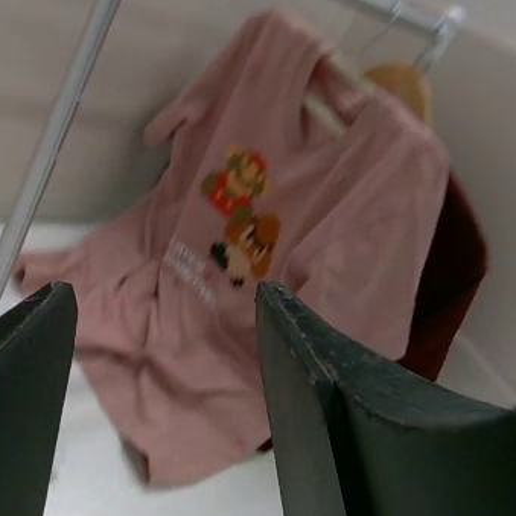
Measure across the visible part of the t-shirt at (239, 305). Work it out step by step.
Physical span ~ 49.0 cm
Endpoints: (118, 433), (420, 116)
Span in the image = sqrt((420 - 118)**2 + (433 - 116)**2) = 438 px
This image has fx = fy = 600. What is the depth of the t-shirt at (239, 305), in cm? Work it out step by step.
Distance from the camera = focal length * physical span / span in the image = 600 * 49.0 / 438 = 67.1 cm
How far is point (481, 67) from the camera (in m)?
0.85
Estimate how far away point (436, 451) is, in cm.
4.6
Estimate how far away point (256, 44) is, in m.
0.78
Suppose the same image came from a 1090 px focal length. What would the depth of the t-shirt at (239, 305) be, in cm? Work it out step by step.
Distance from the camera = focal length * physical span / span in the image = 1090 * 49.0 / 438 = 121.9 cm
